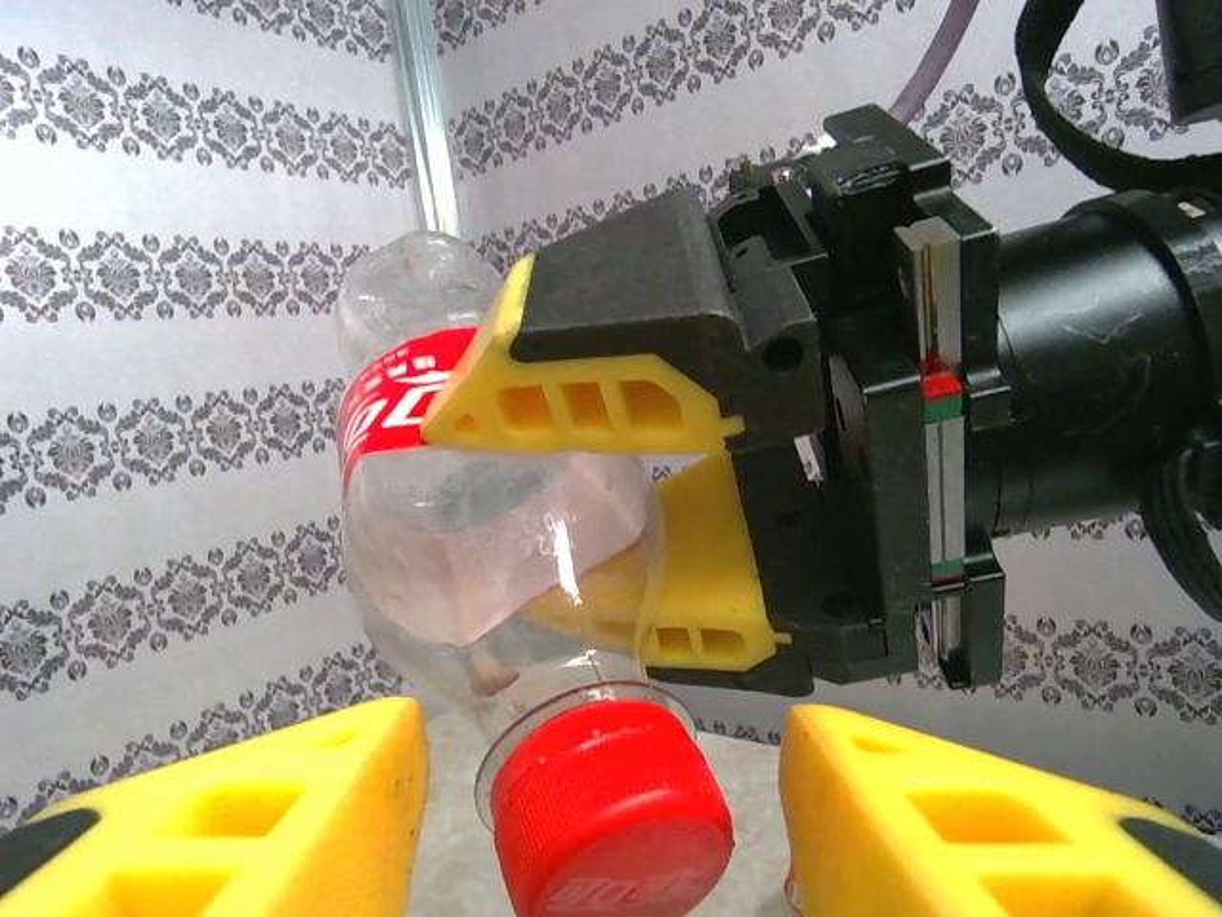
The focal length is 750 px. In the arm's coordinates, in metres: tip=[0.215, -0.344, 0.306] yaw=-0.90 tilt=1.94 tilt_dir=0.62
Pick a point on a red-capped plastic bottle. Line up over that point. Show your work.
Red-capped plastic bottle: pixel (503, 574)
Going straight down, the gripper lands at: (604, 739)
Offset right in the image ≈ -0.014 m
Offset up in the image ≈ 0.028 m
Image right, in the arm's axes = (cos(yaw), sin(yaw)) = (cos(-0.90), sin(-0.90)) = (0.622, -0.783)
Image up, in the arm's axes = (-sin(yaw), cos(yaw)) = (0.783, 0.622)
Move = offset right × image right + offset up × image up = -0.014 × (0.622, -0.783) + 0.028 × (0.783, 0.622) = (0.013, 0.028) m
Goal = tip + move = (0.215, -0.344) + (0.013, 0.028) = (0.228, -0.316) m
Length of the move = √(0.013² + 0.028²) = 0.031 m
Lined up before moving (within 0.02 m)? 0.031 ≥ 0.02, so no
